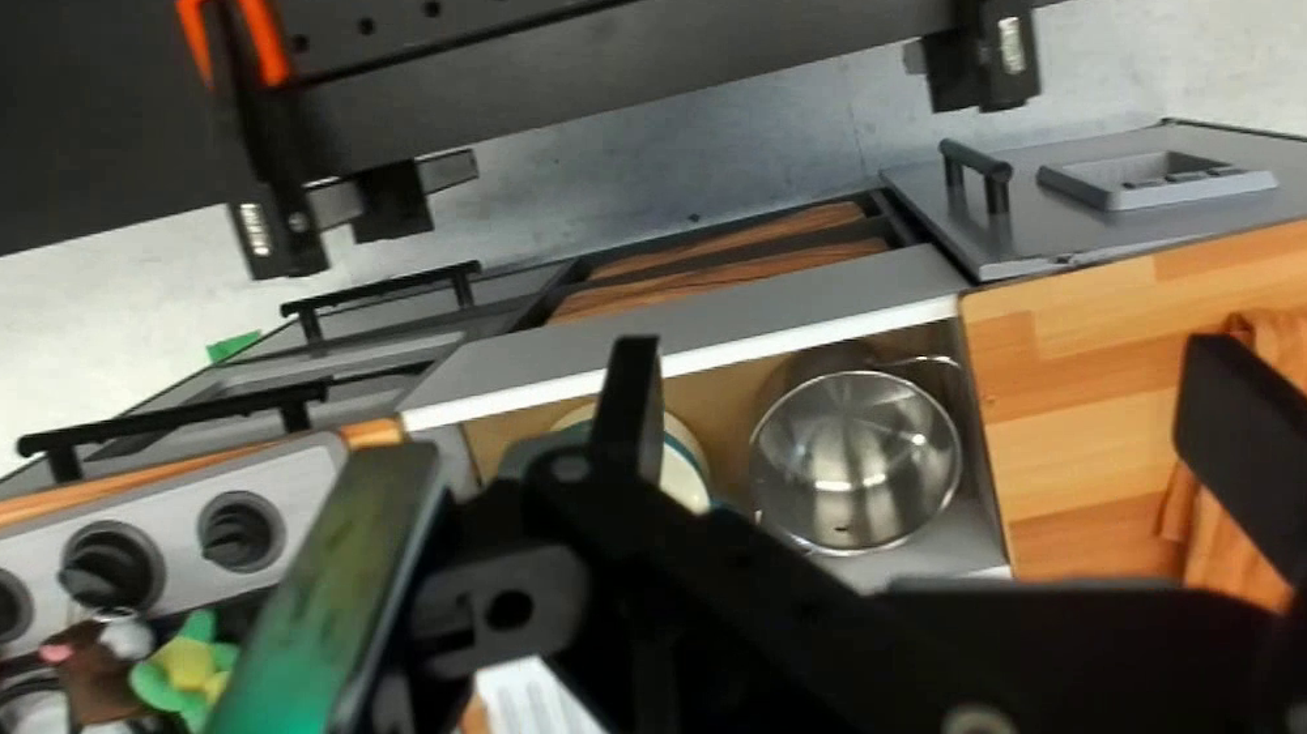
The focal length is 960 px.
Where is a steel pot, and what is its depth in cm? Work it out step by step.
Location: (854, 460)
Edges: (749, 483), (959, 439)
Size in pixels = √((959 - 749)² + (483 - 439)²) = 215 px
True size ≈ 13.2 cm
Depth = focal length × true size / size in pixels = 960 × 13.2 / 215 = 58.9 cm
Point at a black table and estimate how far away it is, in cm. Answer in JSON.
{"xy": [718, 16], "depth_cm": 37.4}
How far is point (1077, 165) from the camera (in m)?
0.848
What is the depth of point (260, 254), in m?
0.376
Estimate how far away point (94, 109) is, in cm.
39.1
